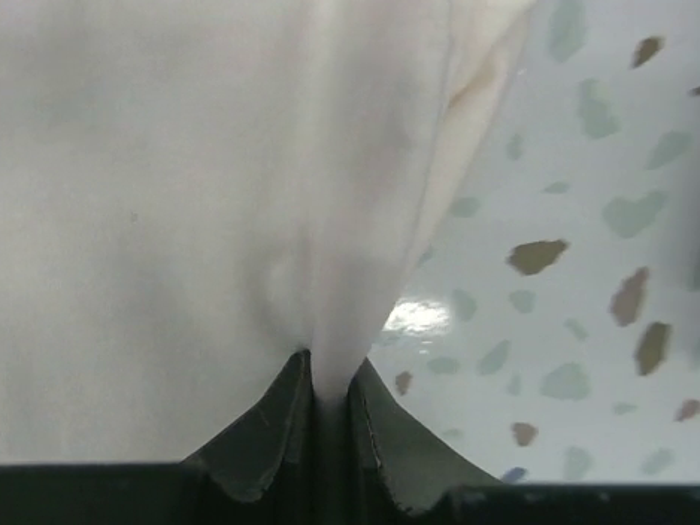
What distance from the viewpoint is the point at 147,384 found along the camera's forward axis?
0.167 meters

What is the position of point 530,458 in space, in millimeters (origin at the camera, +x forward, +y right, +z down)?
(209, 65, 71)

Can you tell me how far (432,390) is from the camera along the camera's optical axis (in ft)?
0.635

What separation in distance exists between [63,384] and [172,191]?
0.209 ft

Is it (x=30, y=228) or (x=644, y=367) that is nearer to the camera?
(x=30, y=228)

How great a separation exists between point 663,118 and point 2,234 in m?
0.194

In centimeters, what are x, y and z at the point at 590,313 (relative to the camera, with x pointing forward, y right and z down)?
(19.8, 8.1, 1.7)

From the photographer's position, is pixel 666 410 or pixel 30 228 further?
pixel 666 410

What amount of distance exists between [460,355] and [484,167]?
0.061m

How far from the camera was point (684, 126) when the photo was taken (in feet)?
0.611

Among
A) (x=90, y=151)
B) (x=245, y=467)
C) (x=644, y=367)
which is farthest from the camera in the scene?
(x=644, y=367)

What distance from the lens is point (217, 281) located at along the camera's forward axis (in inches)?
6.40

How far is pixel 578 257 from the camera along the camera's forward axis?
0.191 m

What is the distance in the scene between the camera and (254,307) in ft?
0.539

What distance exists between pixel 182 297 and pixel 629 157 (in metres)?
0.142

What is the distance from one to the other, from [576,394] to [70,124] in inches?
7.12

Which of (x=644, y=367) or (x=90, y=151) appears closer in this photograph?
(x=90, y=151)

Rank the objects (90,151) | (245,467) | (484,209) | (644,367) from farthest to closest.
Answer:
(644,367) → (484,209) → (90,151) → (245,467)

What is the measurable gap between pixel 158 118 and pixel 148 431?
0.293 ft

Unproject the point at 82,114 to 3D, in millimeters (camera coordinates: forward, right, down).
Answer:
(148, -68, -37)

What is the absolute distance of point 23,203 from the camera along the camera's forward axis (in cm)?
15.1

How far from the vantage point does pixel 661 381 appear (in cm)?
21.2

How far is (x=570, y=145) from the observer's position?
7.10 inches
